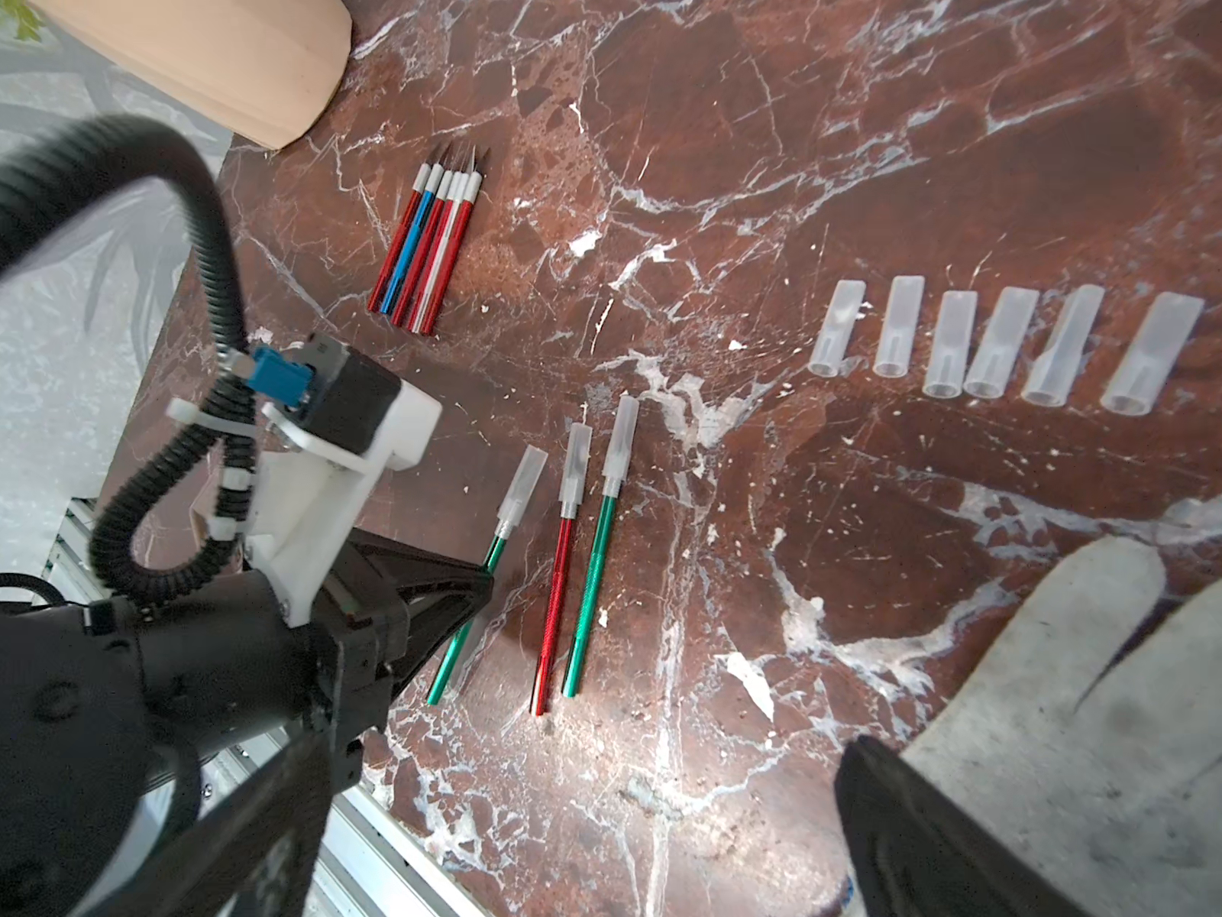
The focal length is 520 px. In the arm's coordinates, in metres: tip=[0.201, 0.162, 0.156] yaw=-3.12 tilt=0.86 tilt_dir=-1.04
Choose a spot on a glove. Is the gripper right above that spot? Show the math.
Glove: at (1104, 713)
Where the gripper would land: (753, 675)
Gap right in the picture ≈ 0.110 m
Gap up in the picture ≈ -0.003 m
Picture right, in the arm's axes = (cos(yaw), sin(yaw)) = (cos(-3.12), sin(-3.12)) = (-1.000, -0.022)
Picture up, in the arm's axes = (-sin(yaw), cos(yaw)) = (0.022, -1.000)
Move = gap right × picture right + gap up × picture up = 0.110 × (-1.000, -0.022) + (-0.003) × (0.022, -1.000) = (-0.110, 0.001) m
Goal = tip + move = (0.201, 0.162) + (-0.110, 0.001) = (0.091, 0.163) m
Distance to move = √((-0.110)² + 0.001²) = 0.110 m
Lined up (within 0.02 m)? 0.110 ≥ 0.02, so no
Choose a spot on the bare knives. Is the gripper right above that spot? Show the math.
Bare knives: at (428, 246)
Where the gripper would land: (753, 675)
Gap right in the picture ≈ -0.211 m
Gap up in the picture ≈ 0.266 m
Picture right, in the arm's axes = (cos(yaw), sin(yaw)) = (cos(-3.12), sin(-3.12)) = (-1.000, -0.022)
Picture up, in the arm's axes = (-sin(yaw), cos(yaw)) = (0.022, -1.000)
Move = gap right × picture right + gap up × picture up = -0.211 × (-1.000, -0.022) + 0.266 × (0.022, -1.000) = (0.217, -0.261) m
Goal = tip + move = (0.201, 0.162) + (0.217, -0.261) = (0.418, -0.099) m
Distance to move = √(0.217² + (-0.261)²) = 0.339 m
Lined up (within 0.02 m)? 0.339 ≥ 0.02, so no
